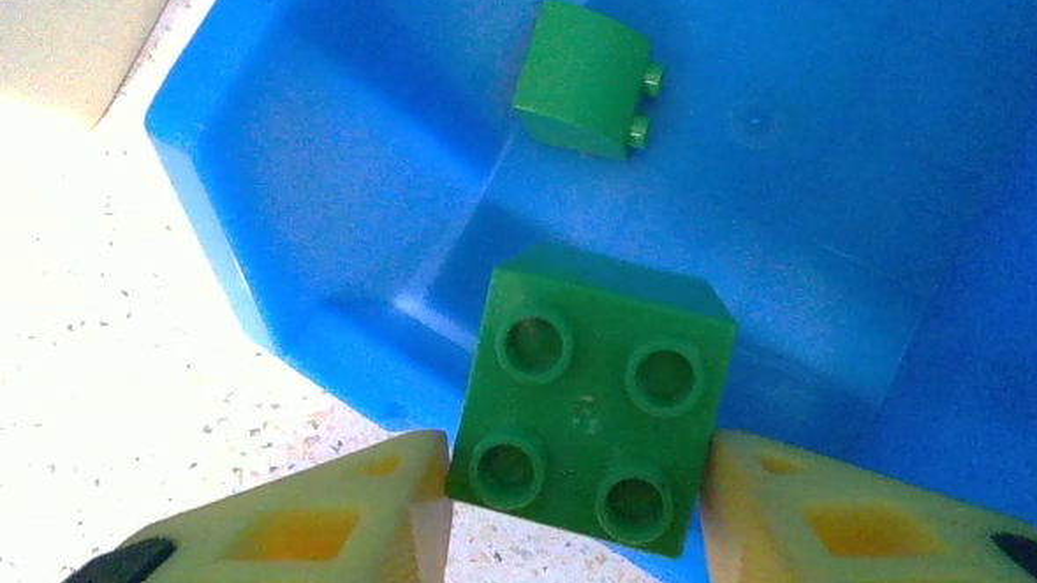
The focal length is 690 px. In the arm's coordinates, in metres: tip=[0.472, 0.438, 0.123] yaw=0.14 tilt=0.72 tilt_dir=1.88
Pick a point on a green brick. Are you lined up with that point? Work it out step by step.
Green brick: pixel (595, 407)
Going straight down, the gripper lands at: (576, 465)
Offset right in the picture ≈ 0.003 m
Offset up in the picture ≈ 0.008 m
Picture right, in the arm's axes = (cos(yaw), sin(yaw)) = (cos(0.14), sin(0.14)) = (0.990, 0.140)
Picture up, in the arm's axes = (-sin(yaw), cos(yaw)) = (-0.140, 0.990)
Move = offset right × picture right + offset up × picture up = 0.003 × (0.990, 0.140) + 0.008 × (-0.140, 0.990) = (0.002, 0.008) m
Goal = tip + move = (0.472, 0.438) + (0.002, 0.008) = (0.474, 0.446) m
Distance to move = √(0.002² + 0.008²) = 0.008 m
Lined up (within 0.02 m)? 0.008 < 0.02, so yes
